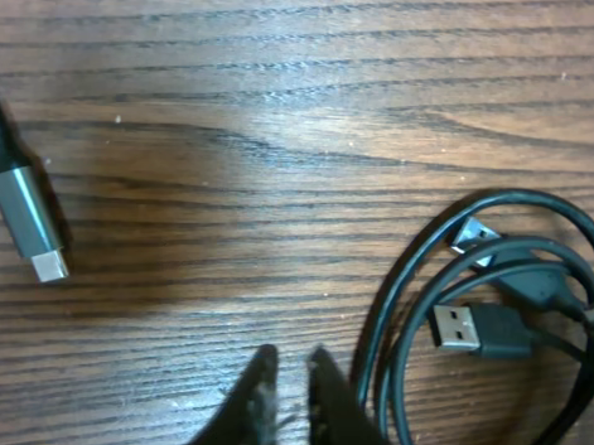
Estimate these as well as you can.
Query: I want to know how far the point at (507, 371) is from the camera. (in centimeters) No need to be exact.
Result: Around 15 cm.
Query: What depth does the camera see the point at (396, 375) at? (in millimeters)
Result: Around 125 mm.
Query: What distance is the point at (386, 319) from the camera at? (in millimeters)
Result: Around 127 mm.
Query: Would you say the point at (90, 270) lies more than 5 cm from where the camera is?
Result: Yes.
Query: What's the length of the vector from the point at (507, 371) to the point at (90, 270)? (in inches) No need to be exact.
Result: Around 6 in.
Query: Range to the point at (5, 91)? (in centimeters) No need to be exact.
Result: Around 9 cm.
